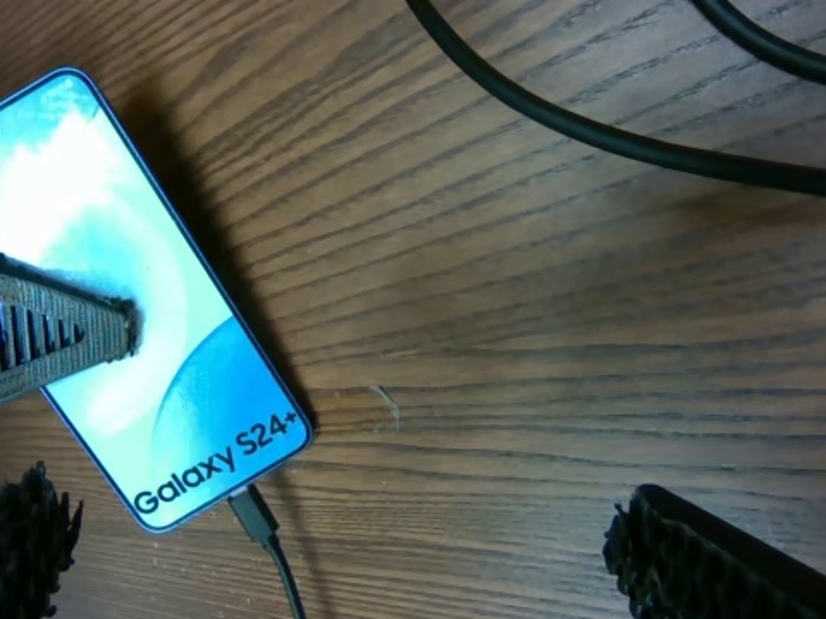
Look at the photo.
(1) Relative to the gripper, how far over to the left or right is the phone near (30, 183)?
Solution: 11.4 cm to the left, roughly.
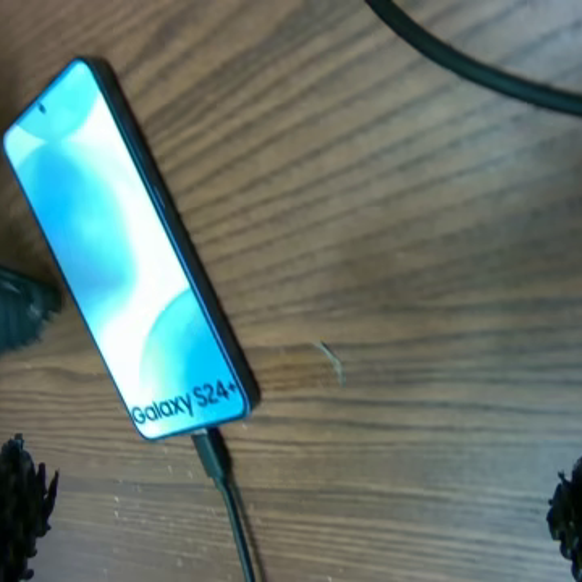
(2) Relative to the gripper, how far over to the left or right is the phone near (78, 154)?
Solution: 10.0 cm to the left, roughly.
